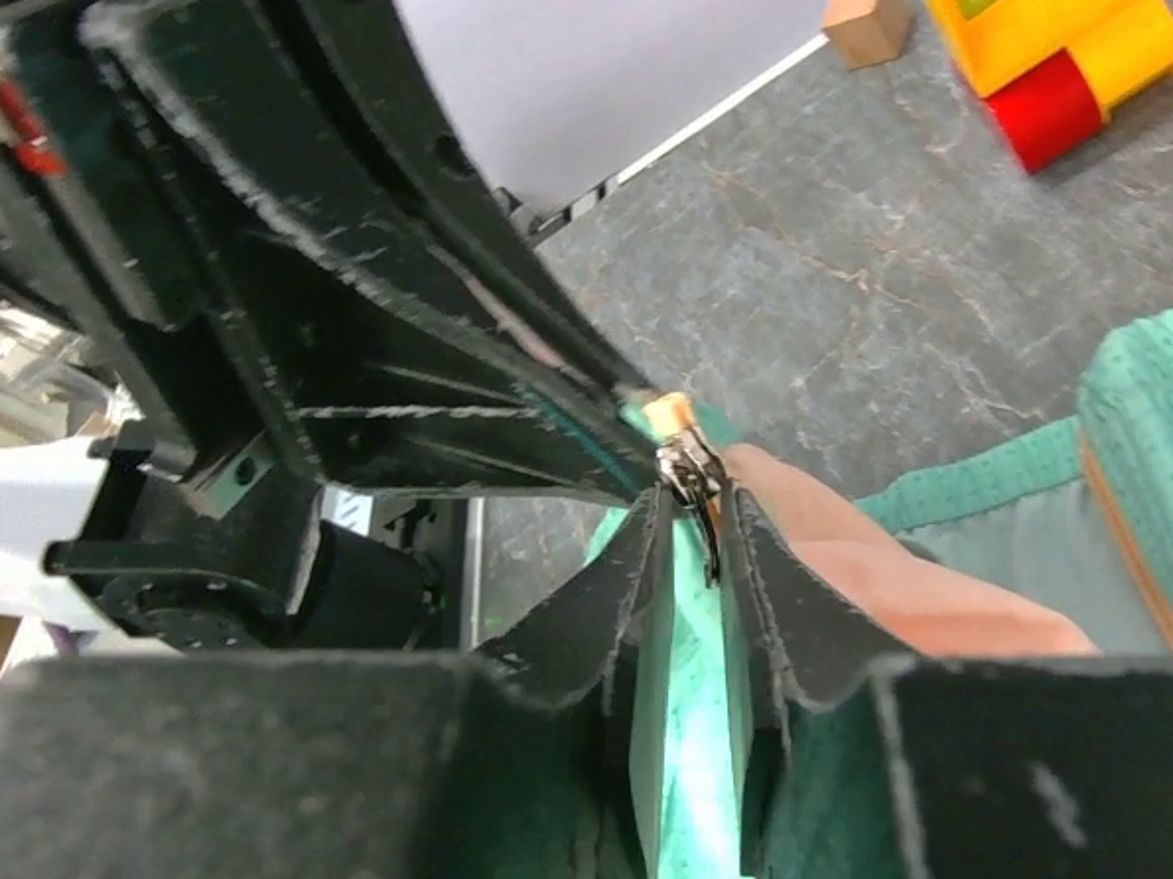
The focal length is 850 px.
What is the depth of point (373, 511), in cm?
46.6
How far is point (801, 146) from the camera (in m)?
0.422
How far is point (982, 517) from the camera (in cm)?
27.2
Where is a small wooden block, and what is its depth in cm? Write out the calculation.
Location: (868, 12)
Endpoints: (828, 40), (905, 2)
Size in pixels = √((905 − 828)² + (40 − 2)²) = 86 px
Real size ≈ 4.0 cm
Distance from the camera = focal length × real size ÷ size in pixels = 850 × 4.0 ÷ 86 = 39.5 cm
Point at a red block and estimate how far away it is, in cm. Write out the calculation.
Location: (1043, 109)
Endpoints: (1024, 76), (1070, 149)
Size in pixels = √((1070 − 1024)² + (149 − 76)²) = 86 px
Real size ≈ 3.2 cm
Distance from the camera = focal length × real size ÷ size in pixels = 850 × 3.2 ÷ 86 = 31.6 cm
